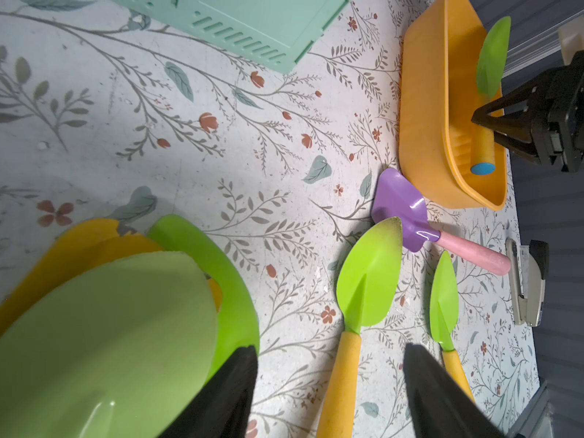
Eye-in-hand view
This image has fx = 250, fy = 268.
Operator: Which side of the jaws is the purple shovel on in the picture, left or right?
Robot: right
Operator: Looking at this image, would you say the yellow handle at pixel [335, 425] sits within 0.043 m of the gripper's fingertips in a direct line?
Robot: No.
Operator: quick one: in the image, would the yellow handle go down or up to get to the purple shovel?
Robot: up
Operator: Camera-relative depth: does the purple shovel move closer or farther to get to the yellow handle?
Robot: closer
